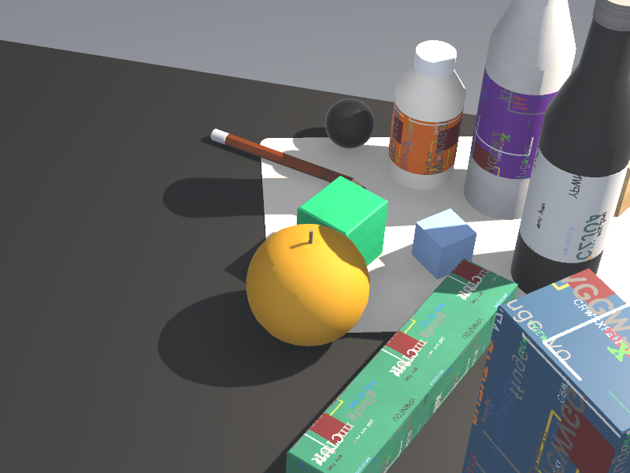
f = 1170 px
**Question:** Where along the depth axis is the cube at (442, 243), counting from the camera (inches)? Leave out the unit.
**Answer:** 32.2

**Question:** What depth would a depth sensor at the camera report for the ball at (350, 123) (inches)? Leave out the unit.
**Answer:** 36.1

**Question:** Work out how far the pencil at (278, 157) is from the camera's viewpoint. Answer in inches. Leave out the unit.
**Answer:** 36.2

